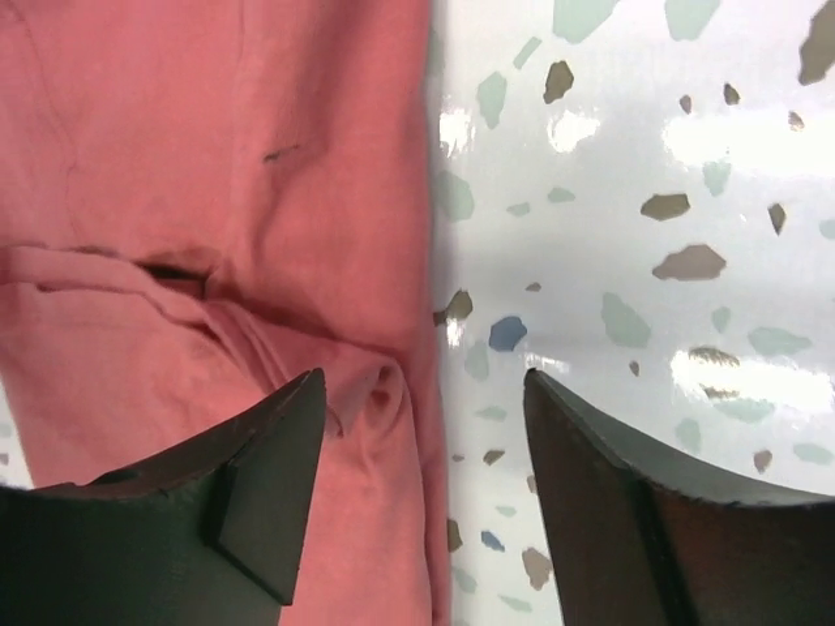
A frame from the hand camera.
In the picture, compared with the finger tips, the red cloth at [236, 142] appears higher.
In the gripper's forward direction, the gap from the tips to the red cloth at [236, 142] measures 7.9 cm.
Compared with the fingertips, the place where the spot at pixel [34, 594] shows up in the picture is lower.
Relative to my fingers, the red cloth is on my left.
